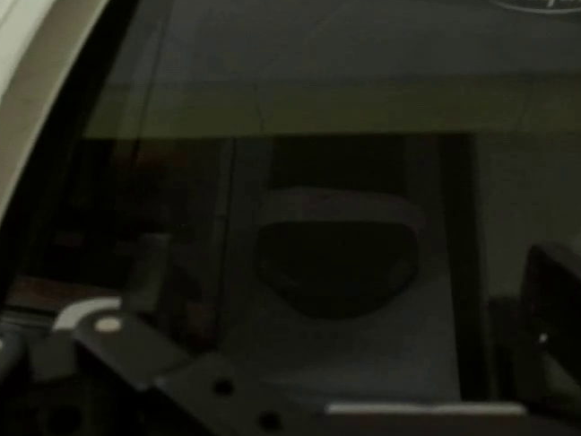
depth from camera for the surface at (258, 201)
Give it in mm. Roughly is fine.

188

I want to know how far the surface at (498, 48) is from the camera. Give it in mm. Roughly is fine.

215

Is the surface at (519, 27) more in the foreground than the surface at (50, 302)?

nope

Find the distance between the surface at (253, 392) and the camera. Give it in mm. Roughly is fine.

92

please estimate depth for the surface at (49, 173)
Give it in mm. Roughly is fine.

183

Give me the range from the camera to the surface at (513, 74). Give it in mm. Roughly is fine.

211

How much is the distance from the surface at (513, 74) to the surface at (258, 201)? Give it in mm. Roughly is fine.

91

The surface at (498, 48) and the surface at (49, 173): distance? Give it in mm. Roughly is fine.

144

